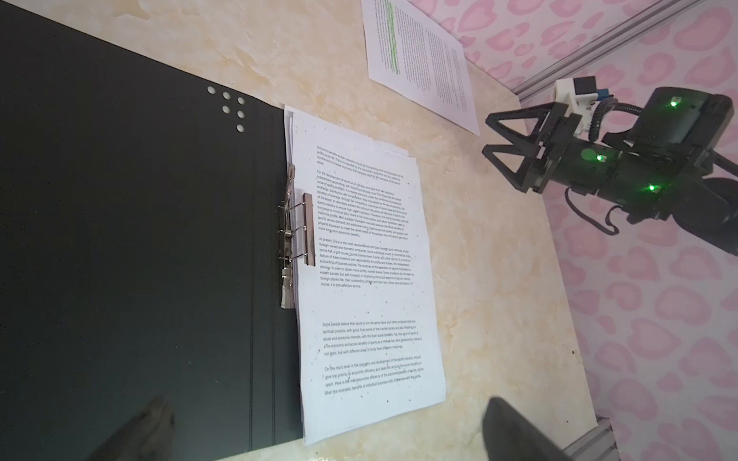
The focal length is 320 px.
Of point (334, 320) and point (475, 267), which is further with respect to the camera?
point (475, 267)

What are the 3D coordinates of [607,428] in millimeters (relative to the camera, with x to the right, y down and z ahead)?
(471, 372, 722)

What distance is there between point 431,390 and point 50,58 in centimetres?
46.5

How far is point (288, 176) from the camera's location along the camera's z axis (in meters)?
0.32

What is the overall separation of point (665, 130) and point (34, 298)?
1.947 ft

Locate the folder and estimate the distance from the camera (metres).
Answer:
(75, 241), 0.197 metres

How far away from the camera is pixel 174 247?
24.0 cm

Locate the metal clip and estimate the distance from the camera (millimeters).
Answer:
[296, 237], 307 millimeters

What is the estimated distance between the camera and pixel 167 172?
0.815 ft

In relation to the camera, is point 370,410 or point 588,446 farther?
point 588,446

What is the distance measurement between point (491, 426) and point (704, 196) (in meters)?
0.41

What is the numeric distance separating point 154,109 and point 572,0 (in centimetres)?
77.8

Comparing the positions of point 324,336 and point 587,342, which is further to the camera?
point 587,342

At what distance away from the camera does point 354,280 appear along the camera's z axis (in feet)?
1.17

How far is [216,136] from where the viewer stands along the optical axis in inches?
11.30

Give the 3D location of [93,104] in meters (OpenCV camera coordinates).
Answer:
(-0.212, -0.091, 0.223)

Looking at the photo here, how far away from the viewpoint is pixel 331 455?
29.4 centimetres

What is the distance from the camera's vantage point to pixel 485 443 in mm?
100

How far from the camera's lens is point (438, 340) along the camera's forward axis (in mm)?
427
